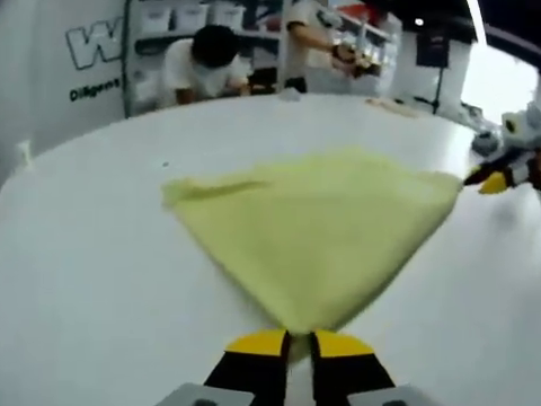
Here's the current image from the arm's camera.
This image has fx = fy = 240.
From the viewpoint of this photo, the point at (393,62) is 3.749 m away.
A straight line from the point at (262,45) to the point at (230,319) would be 3.103 m long.
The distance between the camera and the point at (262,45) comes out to 2.498 m.
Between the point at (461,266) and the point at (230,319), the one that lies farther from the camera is the point at (461,266).
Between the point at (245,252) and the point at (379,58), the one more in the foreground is the point at (245,252).
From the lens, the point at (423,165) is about 0.407 m away.
